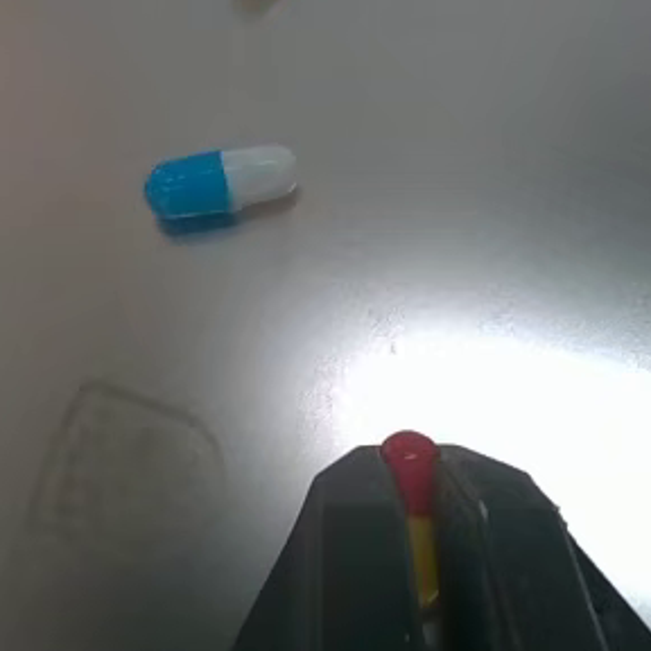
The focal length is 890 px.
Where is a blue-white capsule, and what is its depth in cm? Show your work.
Pixel: (204, 186)
Edges: (145, 192), (295, 175)
Apparent size = √((295 - 145)² + (192 - 175)²) = 151 px
True size ≈ 2.0 cm
Distance from the camera = focal length × true size / apparent size = 890 × 2.0 / 151 = 11.8 cm
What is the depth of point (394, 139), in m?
0.126
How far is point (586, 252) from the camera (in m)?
0.117
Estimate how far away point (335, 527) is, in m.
0.080
